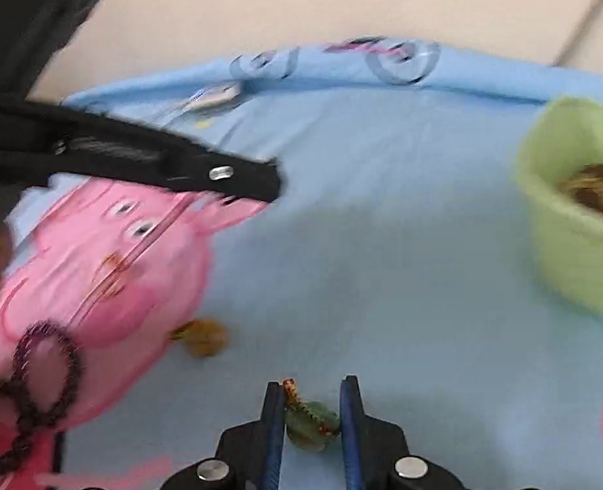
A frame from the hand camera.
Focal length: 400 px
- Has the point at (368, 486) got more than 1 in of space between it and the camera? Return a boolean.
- true
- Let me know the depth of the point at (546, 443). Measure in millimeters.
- The estimated depth of the point at (546, 443) from the camera is 101 mm.
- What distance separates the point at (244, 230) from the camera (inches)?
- In this image, the depth of the point at (244, 230) is roughly 8.7 in.
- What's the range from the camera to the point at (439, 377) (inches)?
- From where the picture was taken, the point at (439, 377) is about 5.2 in away.
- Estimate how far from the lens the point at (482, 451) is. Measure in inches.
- In this image, the depth of the point at (482, 451) is roughly 4.1 in.
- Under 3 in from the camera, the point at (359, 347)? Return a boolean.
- false
